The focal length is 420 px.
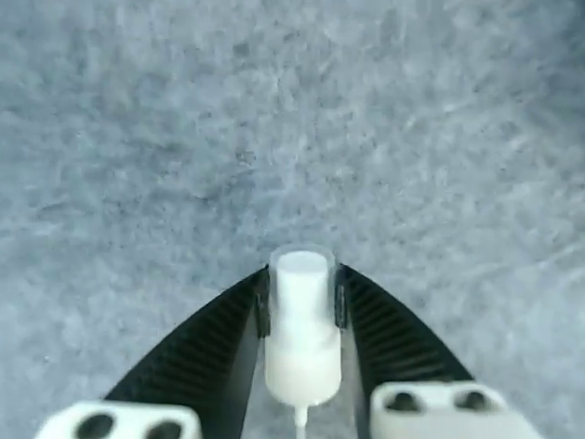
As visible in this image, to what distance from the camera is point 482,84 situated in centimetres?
10.2

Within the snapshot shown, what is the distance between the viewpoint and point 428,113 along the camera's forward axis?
105mm

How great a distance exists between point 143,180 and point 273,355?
2.50 inches

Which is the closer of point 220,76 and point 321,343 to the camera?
point 220,76

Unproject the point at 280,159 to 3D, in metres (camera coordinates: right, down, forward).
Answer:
(-0.003, -0.016, 0.111)

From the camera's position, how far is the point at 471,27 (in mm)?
97

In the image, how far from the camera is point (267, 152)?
4.33 inches

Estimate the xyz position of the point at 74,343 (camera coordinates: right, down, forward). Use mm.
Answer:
(-71, 40, 138)

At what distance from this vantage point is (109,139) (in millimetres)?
110

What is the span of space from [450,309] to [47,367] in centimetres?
13.3

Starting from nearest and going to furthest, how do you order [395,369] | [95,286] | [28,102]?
[395,369] → [28,102] → [95,286]

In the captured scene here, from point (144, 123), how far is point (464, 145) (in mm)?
82

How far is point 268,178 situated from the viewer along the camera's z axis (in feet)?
0.370

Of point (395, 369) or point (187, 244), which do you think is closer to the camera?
point (395, 369)

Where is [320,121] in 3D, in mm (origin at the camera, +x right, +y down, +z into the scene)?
(7, -25, 106)

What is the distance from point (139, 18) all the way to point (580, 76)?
0.346 feet

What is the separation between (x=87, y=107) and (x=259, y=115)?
0.142ft

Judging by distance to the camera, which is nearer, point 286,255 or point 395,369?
point 395,369

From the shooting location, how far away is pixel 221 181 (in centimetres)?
11.4

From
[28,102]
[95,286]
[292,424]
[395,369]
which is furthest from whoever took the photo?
[292,424]

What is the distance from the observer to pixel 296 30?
0.323 feet

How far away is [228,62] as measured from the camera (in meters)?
0.102
